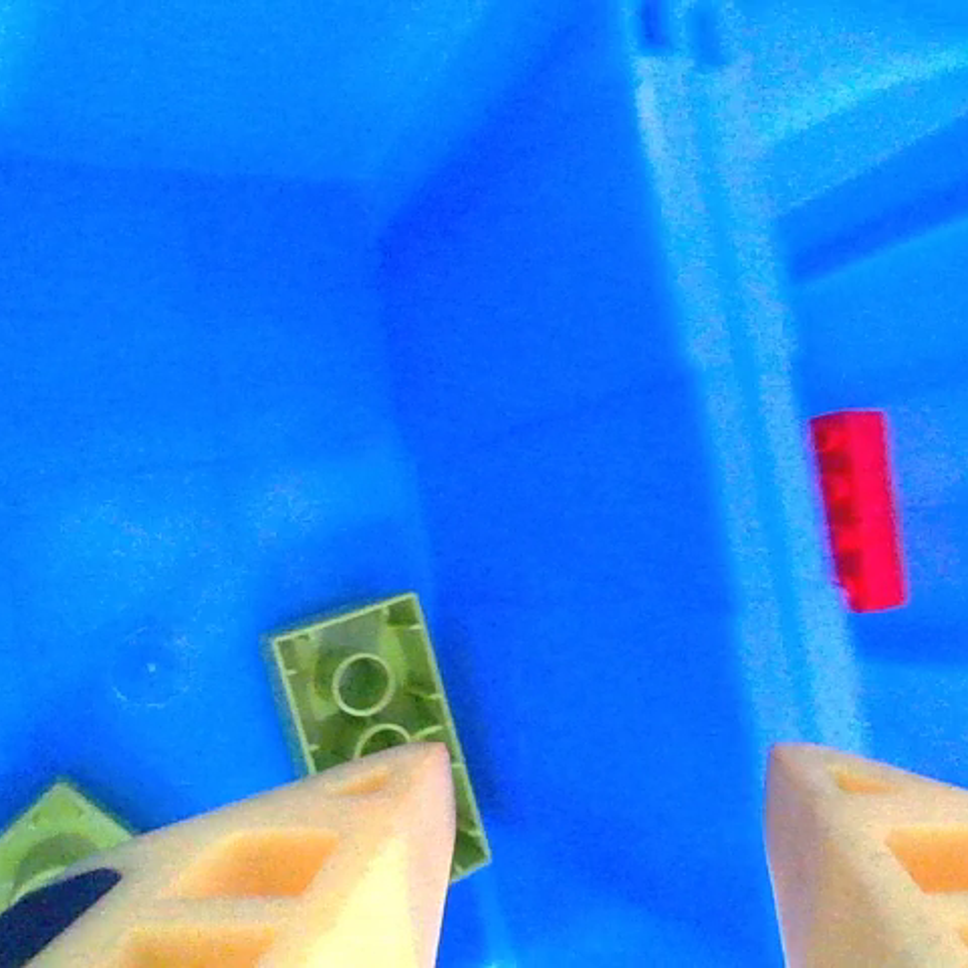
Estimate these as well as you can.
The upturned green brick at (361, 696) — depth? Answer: ~6.9 inches.
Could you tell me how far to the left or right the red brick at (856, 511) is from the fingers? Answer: Right by 3.2 inches.
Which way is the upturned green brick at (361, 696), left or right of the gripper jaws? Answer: Left.
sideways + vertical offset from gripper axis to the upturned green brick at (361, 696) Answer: Left by 2.1 inches and down by 1.8 inches.
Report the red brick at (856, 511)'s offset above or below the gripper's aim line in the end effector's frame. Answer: Down by 1.7 inches.
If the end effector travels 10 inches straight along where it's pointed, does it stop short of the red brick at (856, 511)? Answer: No.
